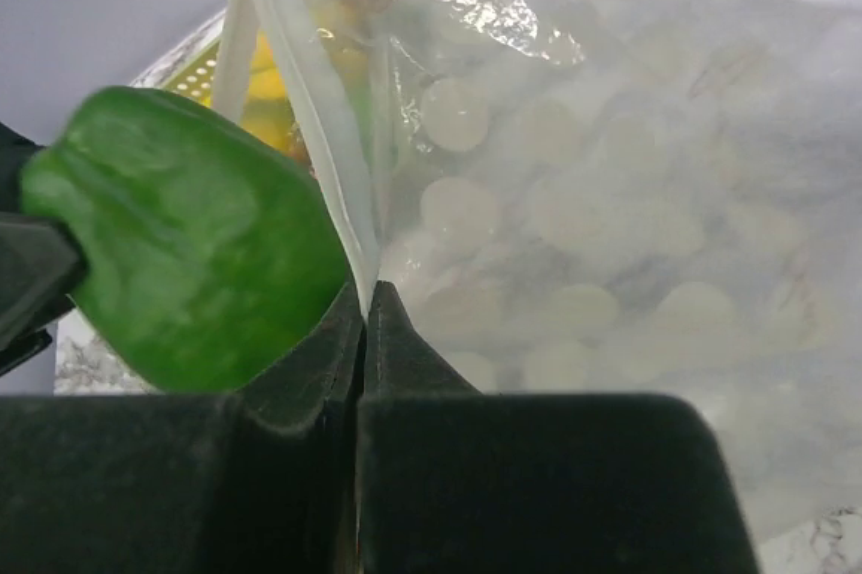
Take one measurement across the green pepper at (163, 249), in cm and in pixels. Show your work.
Real size: about 6.2 cm
Edges: (91, 322), (266, 147)
Apparent size = sqrt((266 - 91)^2 + (322 - 147)^2) = 247 px
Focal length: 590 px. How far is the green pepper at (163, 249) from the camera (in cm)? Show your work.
Depth = focal length * real size / apparent size = 590 * 6.2 / 247 = 14.8 cm
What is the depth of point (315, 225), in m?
0.15
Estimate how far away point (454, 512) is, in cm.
3.0
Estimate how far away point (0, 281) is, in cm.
14.5
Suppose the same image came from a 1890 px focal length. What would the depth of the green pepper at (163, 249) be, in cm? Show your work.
Depth = focal length * real size / apparent size = 1890 * 6.2 / 247 = 47.4 cm
